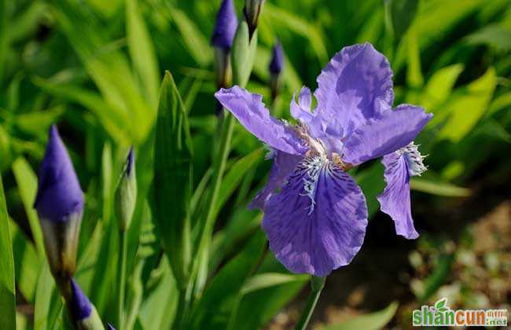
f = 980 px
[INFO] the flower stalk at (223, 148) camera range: 48.1 centimetres
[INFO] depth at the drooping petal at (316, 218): 40.7 centimetres
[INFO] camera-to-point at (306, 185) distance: 41.2 centimetres
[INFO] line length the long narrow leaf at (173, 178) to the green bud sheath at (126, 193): 5.8 centimetres
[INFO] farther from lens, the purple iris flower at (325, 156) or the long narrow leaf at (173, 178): The long narrow leaf
